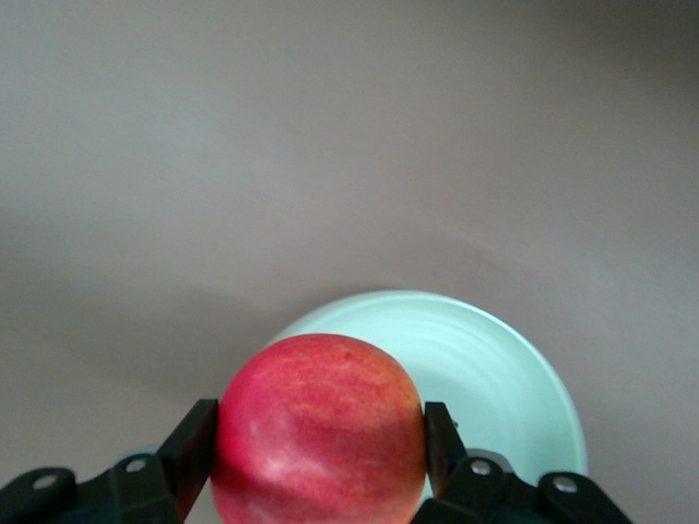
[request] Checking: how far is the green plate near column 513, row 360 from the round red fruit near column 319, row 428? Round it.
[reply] around 18cm
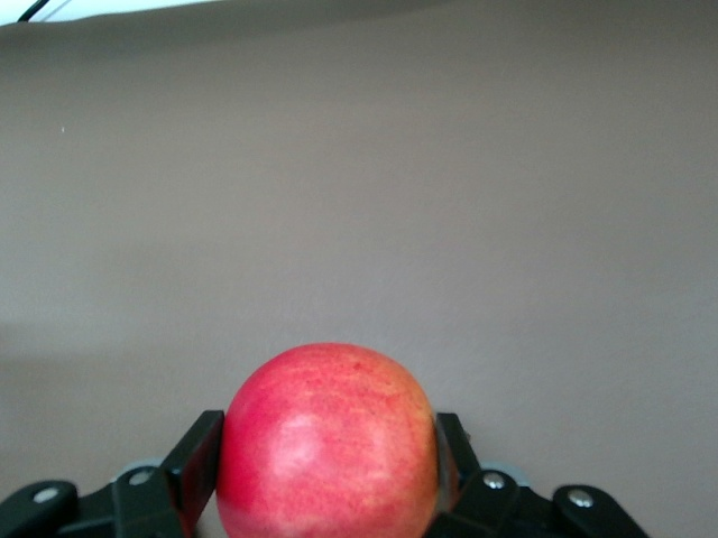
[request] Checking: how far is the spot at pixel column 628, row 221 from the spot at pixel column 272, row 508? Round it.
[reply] around 25cm
